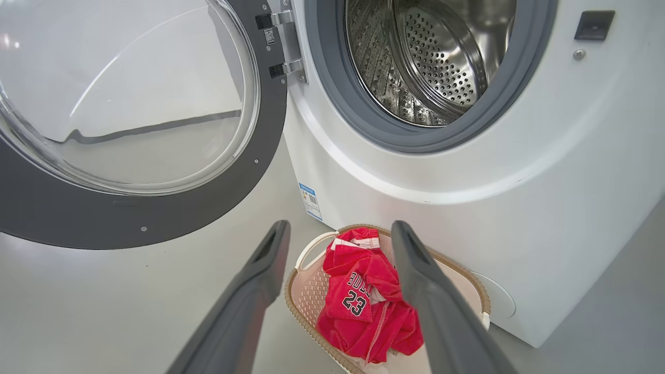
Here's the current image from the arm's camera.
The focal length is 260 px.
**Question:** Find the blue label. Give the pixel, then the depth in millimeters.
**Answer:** (311, 201), 729 millimeters

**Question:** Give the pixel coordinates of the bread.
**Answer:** Not in this picture

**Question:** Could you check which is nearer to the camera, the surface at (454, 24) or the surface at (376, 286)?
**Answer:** The surface at (376, 286)

